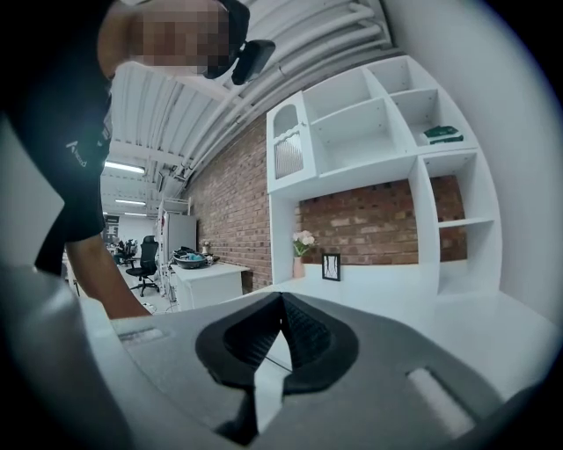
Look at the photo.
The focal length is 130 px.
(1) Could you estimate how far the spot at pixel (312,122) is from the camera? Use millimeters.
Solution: 618 millimeters.
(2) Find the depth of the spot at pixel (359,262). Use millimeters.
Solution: 721 millimeters.
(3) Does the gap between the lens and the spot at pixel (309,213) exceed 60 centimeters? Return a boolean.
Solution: true
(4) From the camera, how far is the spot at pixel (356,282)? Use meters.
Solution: Looks like 0.617 meters.
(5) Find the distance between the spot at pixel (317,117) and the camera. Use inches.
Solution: Roughly 30.1 inches.
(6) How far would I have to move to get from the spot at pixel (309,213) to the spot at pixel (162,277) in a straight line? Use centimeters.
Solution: Close to 297.5 centimeters.
